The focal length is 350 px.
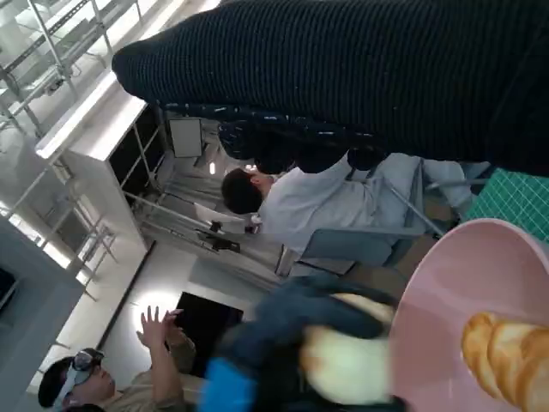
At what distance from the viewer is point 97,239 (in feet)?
13.746

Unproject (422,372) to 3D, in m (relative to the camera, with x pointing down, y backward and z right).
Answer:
(0.151, -0.308, 0.134)

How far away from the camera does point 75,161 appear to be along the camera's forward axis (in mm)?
3188

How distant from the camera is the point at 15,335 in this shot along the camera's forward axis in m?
2.979

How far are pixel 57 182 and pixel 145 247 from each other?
1.644m

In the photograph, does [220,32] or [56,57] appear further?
[56,57]

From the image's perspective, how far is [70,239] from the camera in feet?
12.178

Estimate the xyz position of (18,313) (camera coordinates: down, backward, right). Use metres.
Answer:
(0.972, -3.067, -2.277)

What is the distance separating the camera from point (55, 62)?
2.794 m

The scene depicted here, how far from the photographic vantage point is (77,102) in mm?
2789

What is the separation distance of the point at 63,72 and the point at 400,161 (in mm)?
2725

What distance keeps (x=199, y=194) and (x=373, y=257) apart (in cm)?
386.6

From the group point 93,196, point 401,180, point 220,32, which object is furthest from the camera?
point 93,196

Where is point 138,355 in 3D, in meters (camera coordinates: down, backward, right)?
(1.806, -4.106, -1.615)

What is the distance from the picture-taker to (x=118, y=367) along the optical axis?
4035 millimetres

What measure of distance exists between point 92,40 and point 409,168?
295.0 centimetres

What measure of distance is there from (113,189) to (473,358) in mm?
3681

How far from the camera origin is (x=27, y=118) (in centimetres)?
262.8

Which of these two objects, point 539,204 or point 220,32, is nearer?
point 220,32

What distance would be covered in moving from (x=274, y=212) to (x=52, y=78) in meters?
2.372

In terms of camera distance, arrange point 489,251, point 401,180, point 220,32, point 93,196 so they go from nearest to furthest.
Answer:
point 220,32
point 489,251
point 401,180
point 93,196

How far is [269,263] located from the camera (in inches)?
180.03

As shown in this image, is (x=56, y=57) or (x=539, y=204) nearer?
(x=539, y=204)
